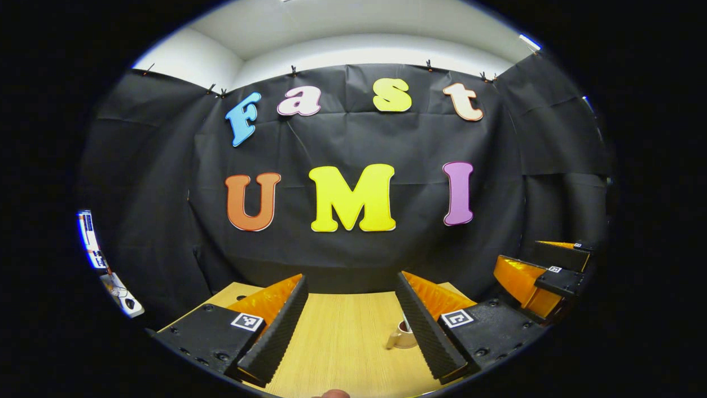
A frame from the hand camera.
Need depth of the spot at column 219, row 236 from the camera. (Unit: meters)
0.580 meters

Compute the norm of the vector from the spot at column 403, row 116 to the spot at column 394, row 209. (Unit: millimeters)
386 millimeters

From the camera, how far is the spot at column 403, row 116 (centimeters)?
58.3 centimeters

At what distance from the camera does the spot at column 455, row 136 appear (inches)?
22.3 inches

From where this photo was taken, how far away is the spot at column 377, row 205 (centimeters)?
59.1 centimeters

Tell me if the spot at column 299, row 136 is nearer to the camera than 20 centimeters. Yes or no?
No

